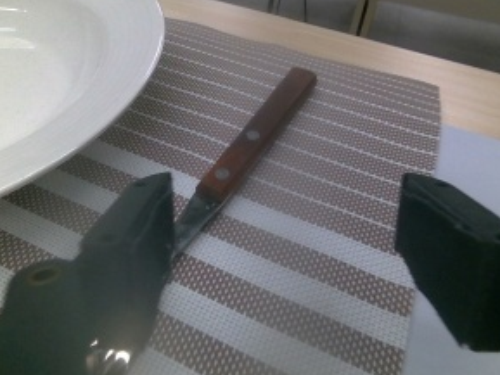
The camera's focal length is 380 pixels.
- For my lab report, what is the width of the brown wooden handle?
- 1.4 cm
